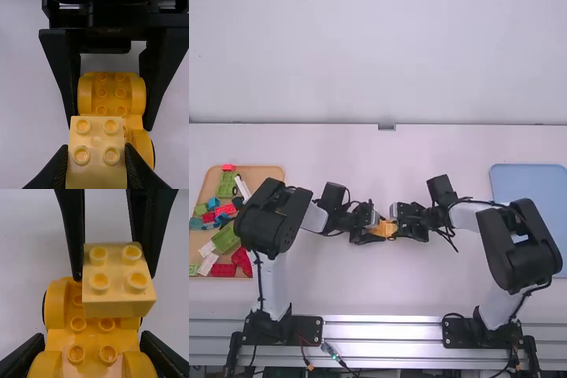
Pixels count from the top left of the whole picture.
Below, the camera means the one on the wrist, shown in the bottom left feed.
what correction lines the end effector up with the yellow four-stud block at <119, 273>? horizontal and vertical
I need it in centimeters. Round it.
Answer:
Right 1 centimeter; up 4 centimeters
